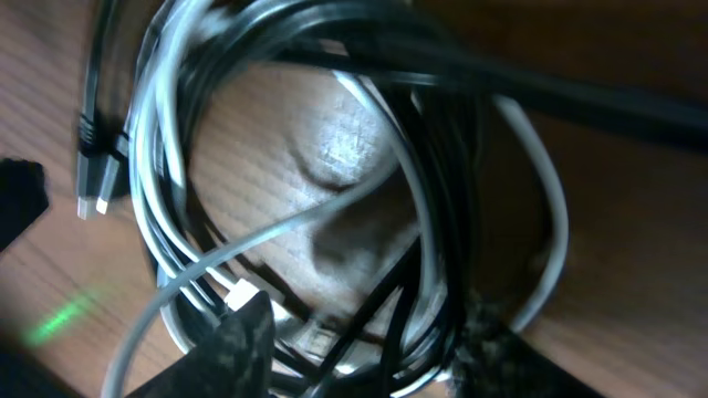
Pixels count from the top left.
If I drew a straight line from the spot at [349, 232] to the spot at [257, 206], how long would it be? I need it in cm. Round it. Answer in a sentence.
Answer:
The spot at [257, 206] lies at a distance from the spot at [349, 232] of about 3 cm.
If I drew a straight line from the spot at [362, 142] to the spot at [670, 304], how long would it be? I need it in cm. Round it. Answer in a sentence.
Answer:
The spot at [670, 304] lies at a distance from the spot at [362, 142] of about 7 cm.
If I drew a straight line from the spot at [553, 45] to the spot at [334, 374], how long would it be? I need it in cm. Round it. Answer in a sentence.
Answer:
The spot at [334, 374] lies at a distance from the spot at [553, 45] of about 12 cm.
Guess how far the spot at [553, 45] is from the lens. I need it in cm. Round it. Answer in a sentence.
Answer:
The estimated depth of the spot at [553, 45] from the camera is 6 cm.
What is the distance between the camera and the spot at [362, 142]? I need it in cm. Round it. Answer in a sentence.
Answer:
The estimated depth of the spot at [362, 142] from the camera is 8 cm.
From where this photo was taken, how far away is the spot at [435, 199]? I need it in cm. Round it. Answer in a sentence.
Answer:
The camera is separated from the spot at [435, 199] by 8 cm.
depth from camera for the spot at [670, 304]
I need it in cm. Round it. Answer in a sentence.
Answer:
The depth at the spot at [670, 304] is 7 cm.
